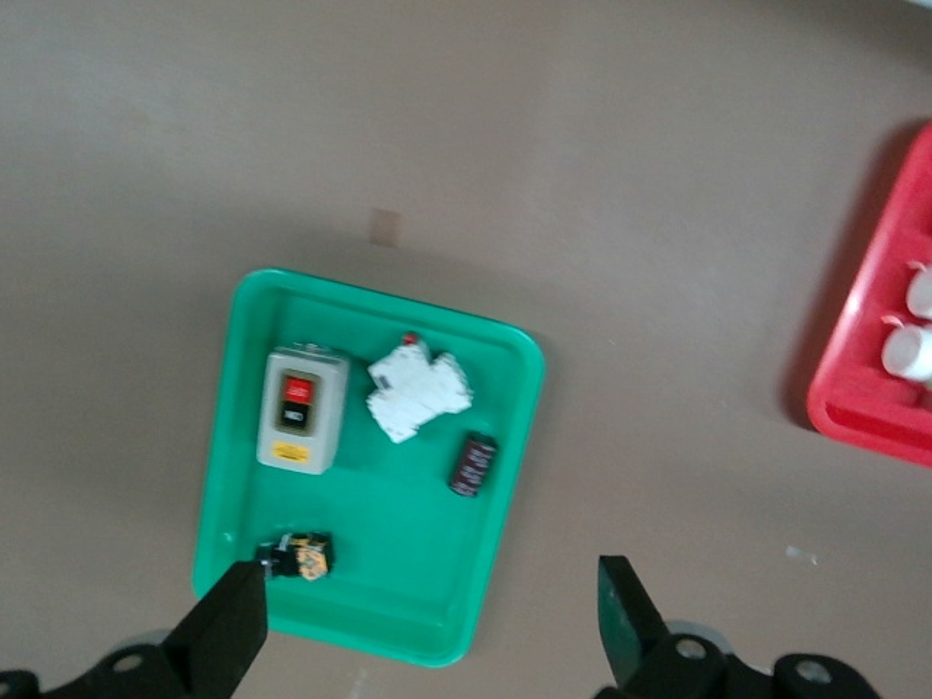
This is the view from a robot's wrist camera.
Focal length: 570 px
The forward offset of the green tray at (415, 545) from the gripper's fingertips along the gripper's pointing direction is 35.7 cm.
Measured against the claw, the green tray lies left.
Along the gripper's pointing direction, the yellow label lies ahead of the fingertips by 29.7 cm.
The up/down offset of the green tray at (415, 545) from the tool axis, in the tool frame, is 14.9 cm down.
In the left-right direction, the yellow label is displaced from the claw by 14.5 cm to the left.
